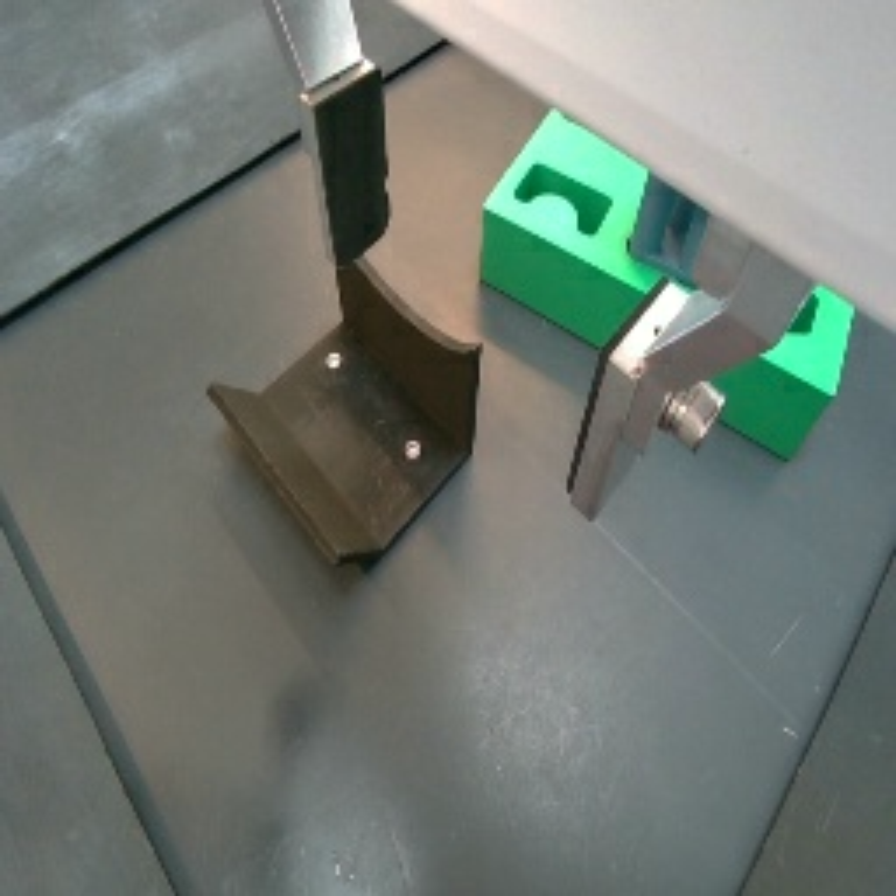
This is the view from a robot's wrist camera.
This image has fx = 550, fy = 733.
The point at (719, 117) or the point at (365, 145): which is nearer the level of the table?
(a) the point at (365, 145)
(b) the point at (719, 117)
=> (a) the point at (365, 145)
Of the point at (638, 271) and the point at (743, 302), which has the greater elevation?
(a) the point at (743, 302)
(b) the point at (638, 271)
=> (a) the point at (743, 302)
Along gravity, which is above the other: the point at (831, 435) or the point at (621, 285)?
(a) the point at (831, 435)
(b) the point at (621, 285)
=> (b) the point at (621, 285)
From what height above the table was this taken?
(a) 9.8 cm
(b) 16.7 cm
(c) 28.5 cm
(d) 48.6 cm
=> (c) 28.5 cm
